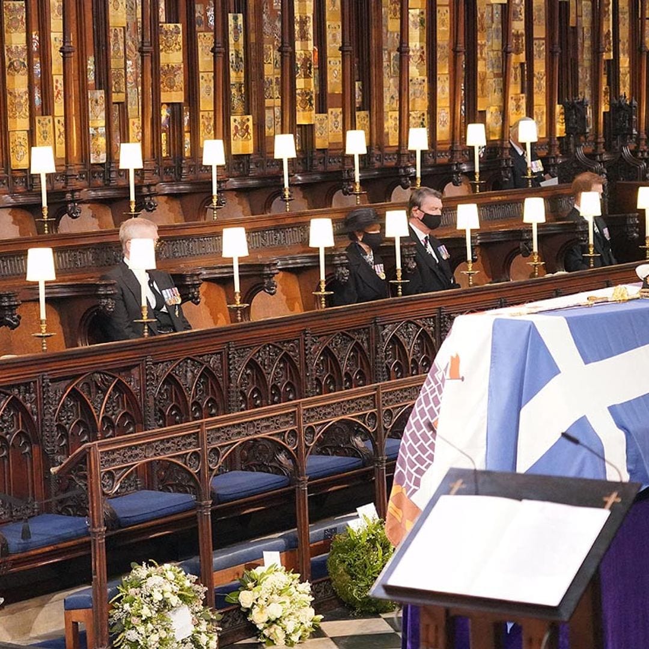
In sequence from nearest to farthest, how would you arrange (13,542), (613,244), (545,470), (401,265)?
(545,470), (13,542), (401,265), (613,244)

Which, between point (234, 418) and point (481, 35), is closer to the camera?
point (234, 418)

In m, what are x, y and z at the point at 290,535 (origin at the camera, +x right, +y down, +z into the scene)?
(-0.14, 0.86, 10.66)

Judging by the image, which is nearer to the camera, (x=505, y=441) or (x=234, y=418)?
(x=505, y=441)

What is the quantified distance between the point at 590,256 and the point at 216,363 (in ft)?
20.1

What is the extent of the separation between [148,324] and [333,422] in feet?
10.0

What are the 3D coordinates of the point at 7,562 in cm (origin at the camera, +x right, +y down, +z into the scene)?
(-118, 89, 981)

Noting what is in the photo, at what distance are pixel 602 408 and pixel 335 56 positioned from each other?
16136 mm

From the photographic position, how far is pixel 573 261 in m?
18.8

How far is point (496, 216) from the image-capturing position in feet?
67.5

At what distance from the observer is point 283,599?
9.48 meters

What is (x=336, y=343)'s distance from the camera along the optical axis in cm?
1305

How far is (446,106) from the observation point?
23560 millimetres

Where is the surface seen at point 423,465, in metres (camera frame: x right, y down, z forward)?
(0.24, 0.35, 6.49)

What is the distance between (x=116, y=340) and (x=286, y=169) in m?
4.89

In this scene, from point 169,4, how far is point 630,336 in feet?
45.6

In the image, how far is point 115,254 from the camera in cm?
1549

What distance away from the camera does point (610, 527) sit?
4573mm

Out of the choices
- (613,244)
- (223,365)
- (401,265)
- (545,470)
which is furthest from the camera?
(613,244)

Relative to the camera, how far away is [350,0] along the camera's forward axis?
22.1 m

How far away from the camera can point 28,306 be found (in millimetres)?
14812

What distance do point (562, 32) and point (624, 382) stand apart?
20.7 metres

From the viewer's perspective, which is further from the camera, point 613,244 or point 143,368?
point 613,244
